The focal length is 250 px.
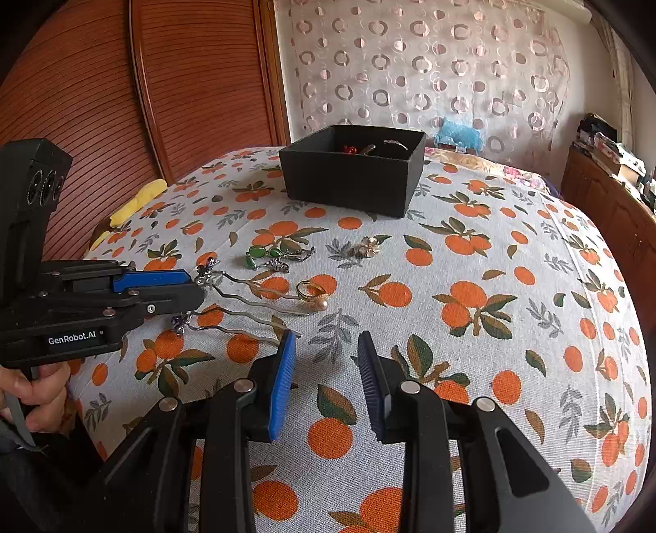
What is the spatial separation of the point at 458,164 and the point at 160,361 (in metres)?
1.329

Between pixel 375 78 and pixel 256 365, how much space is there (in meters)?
2.176

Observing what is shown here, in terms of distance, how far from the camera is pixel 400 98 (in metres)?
1.556

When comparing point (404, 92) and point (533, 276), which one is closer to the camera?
point (533, 276)

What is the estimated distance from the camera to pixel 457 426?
0.064 meters

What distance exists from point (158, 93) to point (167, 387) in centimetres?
98.3

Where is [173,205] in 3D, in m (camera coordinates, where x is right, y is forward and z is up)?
(-0.221, 0.307, 0.103)

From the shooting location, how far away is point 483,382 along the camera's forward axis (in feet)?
0.359

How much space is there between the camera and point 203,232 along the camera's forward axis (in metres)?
0.239

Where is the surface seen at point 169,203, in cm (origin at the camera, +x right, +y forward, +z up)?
(-23.5, 31.5, 10.9)

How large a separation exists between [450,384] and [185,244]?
0.839ft

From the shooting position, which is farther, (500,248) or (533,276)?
(500,248)

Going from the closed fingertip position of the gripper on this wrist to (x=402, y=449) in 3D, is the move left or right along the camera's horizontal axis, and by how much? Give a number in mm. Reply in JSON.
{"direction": "right", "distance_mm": 34}

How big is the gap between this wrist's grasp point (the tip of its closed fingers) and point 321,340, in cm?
1.3

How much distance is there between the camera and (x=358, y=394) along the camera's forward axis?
117 mm

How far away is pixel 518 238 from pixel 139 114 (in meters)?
1.063

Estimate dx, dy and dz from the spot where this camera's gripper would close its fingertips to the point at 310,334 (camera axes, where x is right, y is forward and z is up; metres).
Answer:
(-0.010, 0.016, 0.003)

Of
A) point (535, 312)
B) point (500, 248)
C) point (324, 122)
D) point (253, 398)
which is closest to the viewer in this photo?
point (253, 398)

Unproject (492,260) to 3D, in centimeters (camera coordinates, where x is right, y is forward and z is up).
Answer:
(13.5, 17.3, 1.3)

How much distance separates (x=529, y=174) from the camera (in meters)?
0.951

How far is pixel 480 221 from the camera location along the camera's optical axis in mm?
213

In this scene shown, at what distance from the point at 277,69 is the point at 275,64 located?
5.0 cm

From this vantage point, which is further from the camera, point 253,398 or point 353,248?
point 353,248

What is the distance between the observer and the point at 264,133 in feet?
3.837

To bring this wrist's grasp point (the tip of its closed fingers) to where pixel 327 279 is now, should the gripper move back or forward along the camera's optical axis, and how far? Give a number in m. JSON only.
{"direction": "forward", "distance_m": 0.046}

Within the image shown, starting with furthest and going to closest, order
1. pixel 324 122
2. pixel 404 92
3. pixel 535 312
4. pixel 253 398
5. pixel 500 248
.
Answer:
pixel 324 122 > pixel 404 92 > pixel 500 248 > pixel 535 312 > pixel 253 398

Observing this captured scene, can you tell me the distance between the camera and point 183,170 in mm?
817
